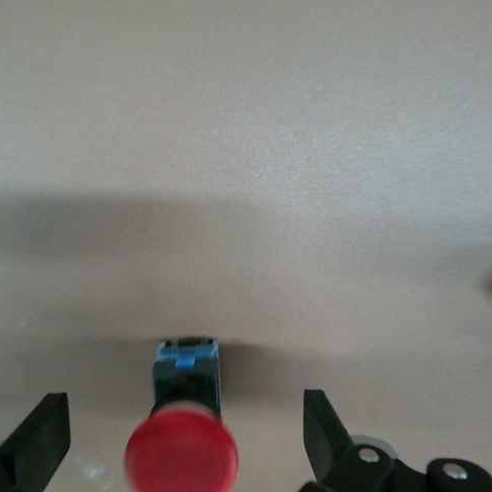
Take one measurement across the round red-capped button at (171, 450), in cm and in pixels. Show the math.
Physical span ≈ 3.9 cm
Edges: (126, 450), (236, 450)
Span in the image = 236 - 126 = 110 px
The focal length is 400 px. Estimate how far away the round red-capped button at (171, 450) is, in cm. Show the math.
Depth = focal length * physical span / span in the image = 400 * 3.9 / 110 = 14.2 cm
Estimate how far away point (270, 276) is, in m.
0.207
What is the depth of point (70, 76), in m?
0.188
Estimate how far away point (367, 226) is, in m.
0.204
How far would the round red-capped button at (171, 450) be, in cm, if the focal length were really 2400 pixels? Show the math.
Depth = focal length * physical span / span in the image = 2400 * 3.9 / 110 = 85.1 cm
